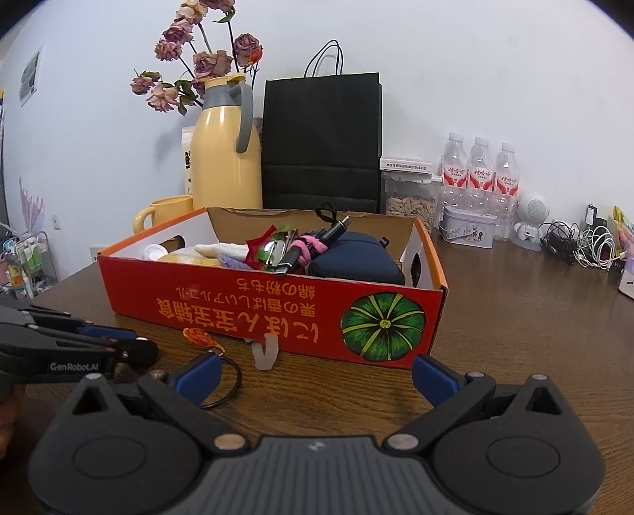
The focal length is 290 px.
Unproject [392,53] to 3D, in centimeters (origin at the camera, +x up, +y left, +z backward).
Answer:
(54.0, -17.3, -51.0)

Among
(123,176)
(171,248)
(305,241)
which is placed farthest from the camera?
(123,176)

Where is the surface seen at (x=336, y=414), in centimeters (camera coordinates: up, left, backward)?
(-8.3, -1.2, -17.9)

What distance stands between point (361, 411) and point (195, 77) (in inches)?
25.46

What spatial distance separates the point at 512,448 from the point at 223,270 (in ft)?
0.672

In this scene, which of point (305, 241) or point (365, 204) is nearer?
point (305, 241)

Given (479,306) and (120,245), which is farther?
(479,306)

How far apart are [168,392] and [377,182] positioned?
1.814ft

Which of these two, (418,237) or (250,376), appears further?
(418,237)

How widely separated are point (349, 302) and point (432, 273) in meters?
0.074

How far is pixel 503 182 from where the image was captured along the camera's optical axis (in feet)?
1.714

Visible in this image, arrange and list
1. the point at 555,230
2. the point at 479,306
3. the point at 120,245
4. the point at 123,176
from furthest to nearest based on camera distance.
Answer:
the point at 123,176 > the point at 555,230 > the point at 479,306 > the point at 120,245

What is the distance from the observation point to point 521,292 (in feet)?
1.128

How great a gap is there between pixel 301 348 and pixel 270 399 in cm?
5.2

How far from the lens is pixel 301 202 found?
610mm

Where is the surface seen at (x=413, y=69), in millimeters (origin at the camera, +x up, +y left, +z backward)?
(498, -218, -515)

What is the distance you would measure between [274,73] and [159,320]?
66.9 centimetres

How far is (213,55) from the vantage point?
0.428 metres

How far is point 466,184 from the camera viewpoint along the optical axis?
1.824ft

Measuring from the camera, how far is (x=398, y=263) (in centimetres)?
40.9

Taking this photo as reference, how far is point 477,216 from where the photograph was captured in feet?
1.645

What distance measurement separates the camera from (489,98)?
1.605ft

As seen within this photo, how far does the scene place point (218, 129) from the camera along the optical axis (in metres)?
0.452
